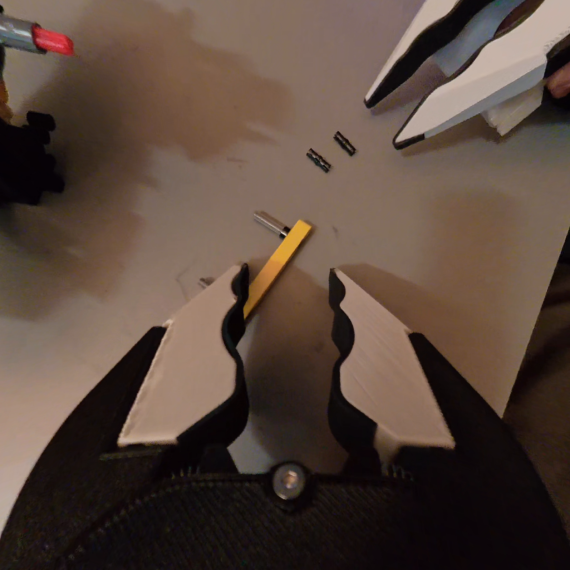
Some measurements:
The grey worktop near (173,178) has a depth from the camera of seven inches.
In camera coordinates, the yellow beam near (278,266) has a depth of six inches.
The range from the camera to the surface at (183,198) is seven inches.
